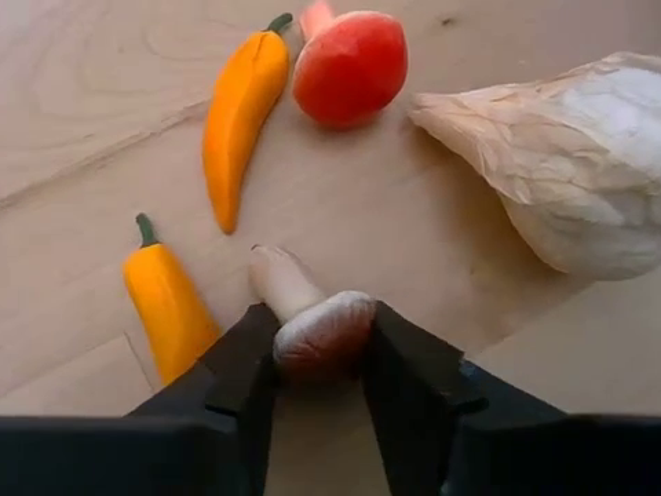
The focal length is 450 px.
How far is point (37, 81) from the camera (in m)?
0.123
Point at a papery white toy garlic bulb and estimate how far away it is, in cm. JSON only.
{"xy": [599, 160], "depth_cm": 7.8}
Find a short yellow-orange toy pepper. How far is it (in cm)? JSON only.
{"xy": [170, 302], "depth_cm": 10.0}
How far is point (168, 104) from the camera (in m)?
0.122
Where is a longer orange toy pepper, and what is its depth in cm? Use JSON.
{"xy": [241, 117], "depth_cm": 11.0}
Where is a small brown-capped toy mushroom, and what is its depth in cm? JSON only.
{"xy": [305, 316], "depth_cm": 9.3}
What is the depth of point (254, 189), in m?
0.117
